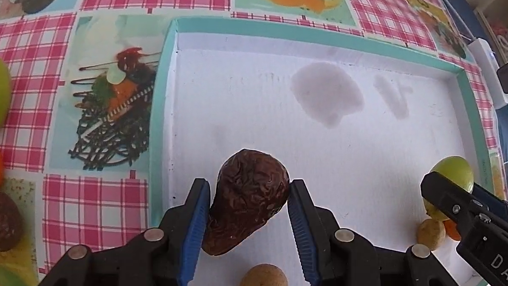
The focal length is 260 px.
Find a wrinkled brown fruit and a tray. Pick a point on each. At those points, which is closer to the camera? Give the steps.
Wrinkled brown fruit: at (252, 190), depth ≈ 10.6 cm
Tray: at (358, 117), depth ≈ 18.2 cm
Depths: 10.6 < 18.2
Answer: wrinkled brown fruit
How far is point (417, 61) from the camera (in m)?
0.200
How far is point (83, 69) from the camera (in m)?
0.152
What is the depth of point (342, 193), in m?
0.158
